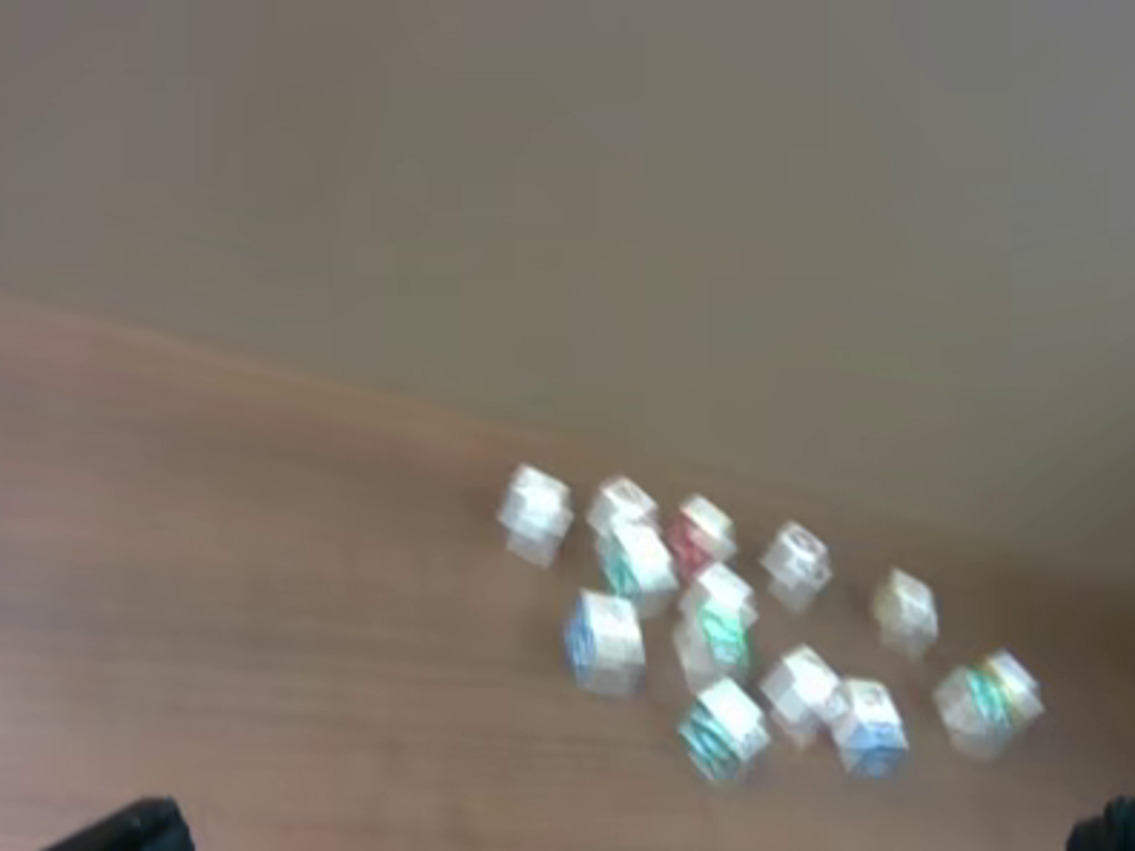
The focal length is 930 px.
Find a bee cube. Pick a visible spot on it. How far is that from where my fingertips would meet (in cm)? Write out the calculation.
Where the fingertips would meet: pixel (637, 847), depth ≈ 9.5 cm
Bee cube: pixel (603, 634), depth ≈ 50.8 cm
Ahead = object depth - fingertip depth = 50.8 - 9.5 = 41.3 cm
Right of the fingertips ≈ -2.3 cm
Down from the fingertips ≈ 3.0 cm
Straight-line distance = sqrt(ahead^2 + right^2 + down^2) = sqrt(41.3^2 + (-2.3)^2 + 3.0^2) = 41.5 cm
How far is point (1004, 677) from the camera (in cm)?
64.2
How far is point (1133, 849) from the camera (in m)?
0.09
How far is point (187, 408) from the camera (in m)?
0.55
